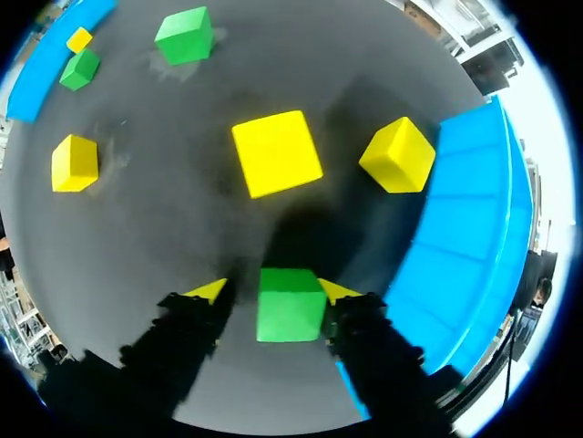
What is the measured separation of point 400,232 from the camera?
4.29 inches

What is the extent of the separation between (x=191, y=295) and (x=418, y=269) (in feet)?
0.418

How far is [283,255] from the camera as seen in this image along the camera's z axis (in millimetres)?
104

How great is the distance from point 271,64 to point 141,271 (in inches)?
6.14

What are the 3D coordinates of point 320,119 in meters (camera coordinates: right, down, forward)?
(0.023, -0.053, 0.100)

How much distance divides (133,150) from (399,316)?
195 mm

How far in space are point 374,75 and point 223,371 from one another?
250mm

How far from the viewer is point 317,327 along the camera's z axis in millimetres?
77

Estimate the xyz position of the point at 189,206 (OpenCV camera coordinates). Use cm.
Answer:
(-5.0, -0.3, 9.8)

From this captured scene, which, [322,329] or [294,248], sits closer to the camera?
[322,329]

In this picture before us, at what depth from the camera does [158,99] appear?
90 mm

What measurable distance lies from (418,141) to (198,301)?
128mm

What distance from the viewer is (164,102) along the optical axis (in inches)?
3.57

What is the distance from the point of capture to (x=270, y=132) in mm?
69

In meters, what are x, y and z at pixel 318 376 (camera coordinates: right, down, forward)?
(0.032, 0.136, 0.115)

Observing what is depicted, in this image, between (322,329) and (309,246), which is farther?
(309,246)

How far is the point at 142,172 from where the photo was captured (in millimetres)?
93

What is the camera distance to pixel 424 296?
7.8cm

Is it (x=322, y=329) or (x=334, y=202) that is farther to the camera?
(x=334, y=202)

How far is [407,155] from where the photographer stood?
2.92 inches

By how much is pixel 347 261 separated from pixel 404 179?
0.188 feet
